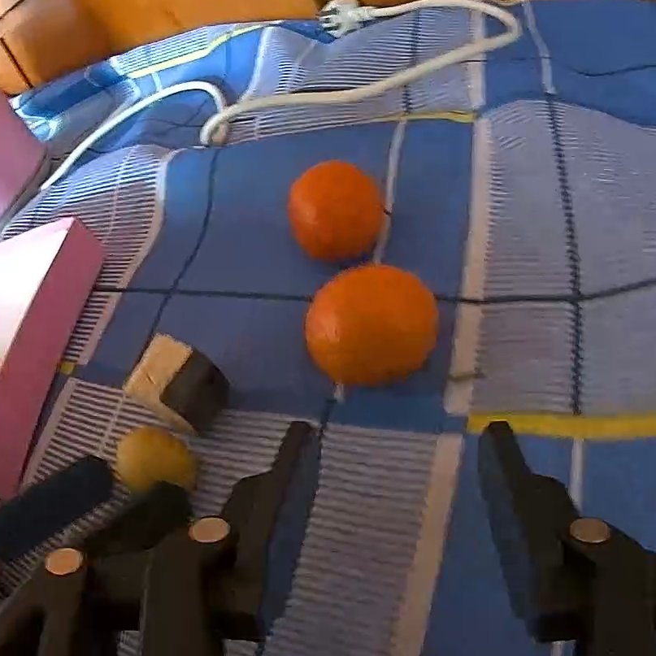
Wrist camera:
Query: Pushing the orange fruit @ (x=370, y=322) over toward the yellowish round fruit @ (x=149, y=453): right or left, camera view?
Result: left
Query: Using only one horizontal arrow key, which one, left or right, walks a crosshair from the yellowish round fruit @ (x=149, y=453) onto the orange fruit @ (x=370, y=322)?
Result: right
